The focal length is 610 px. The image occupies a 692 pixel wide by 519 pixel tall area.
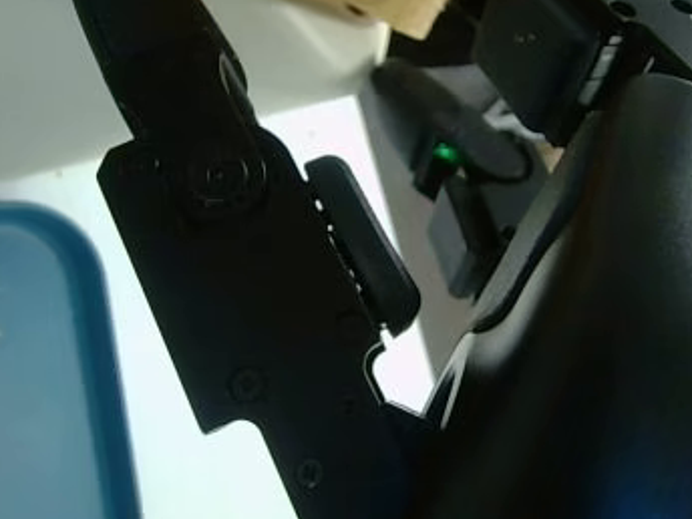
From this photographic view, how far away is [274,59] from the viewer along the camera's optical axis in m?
0.16

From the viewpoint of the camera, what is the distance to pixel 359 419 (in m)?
0.07

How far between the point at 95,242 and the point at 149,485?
0.11 meters

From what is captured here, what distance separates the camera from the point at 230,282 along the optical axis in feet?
0.25

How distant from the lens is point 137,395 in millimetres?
300

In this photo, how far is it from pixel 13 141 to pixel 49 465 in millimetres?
128

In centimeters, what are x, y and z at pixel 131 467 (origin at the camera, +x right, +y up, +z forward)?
(-8.9, -8.8, 28.4)

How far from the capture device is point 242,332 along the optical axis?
2.93 inches

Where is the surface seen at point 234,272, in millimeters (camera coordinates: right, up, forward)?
(-13, -1, 75)

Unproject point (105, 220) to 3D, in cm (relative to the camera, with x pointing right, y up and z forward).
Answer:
(-10.5, 1.8, 29.1)

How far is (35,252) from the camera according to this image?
0.26 meters

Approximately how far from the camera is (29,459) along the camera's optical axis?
0.26 metres

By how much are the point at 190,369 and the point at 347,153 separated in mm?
463

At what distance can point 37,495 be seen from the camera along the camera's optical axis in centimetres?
25.7

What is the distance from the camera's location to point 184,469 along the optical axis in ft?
1.06
